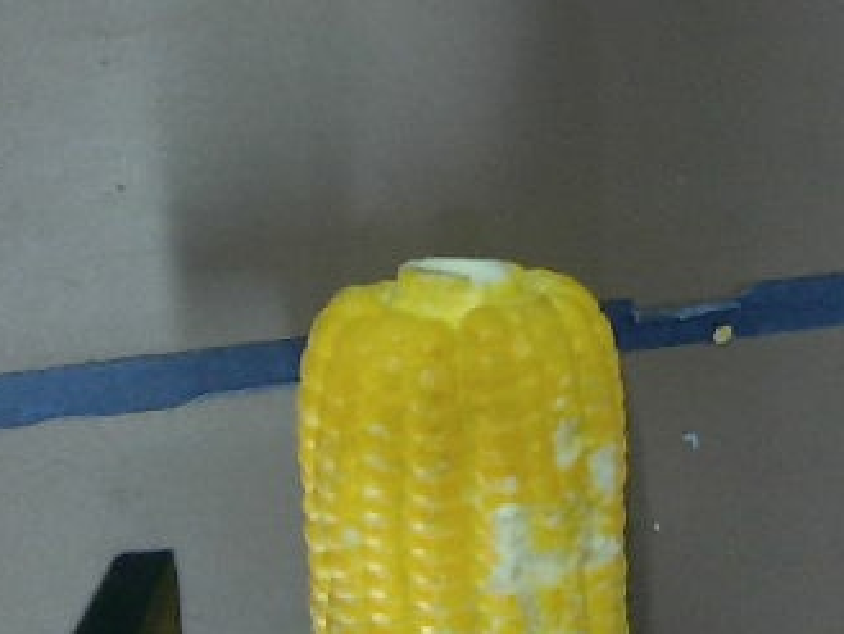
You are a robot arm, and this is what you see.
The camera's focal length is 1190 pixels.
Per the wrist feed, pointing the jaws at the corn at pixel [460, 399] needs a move up.
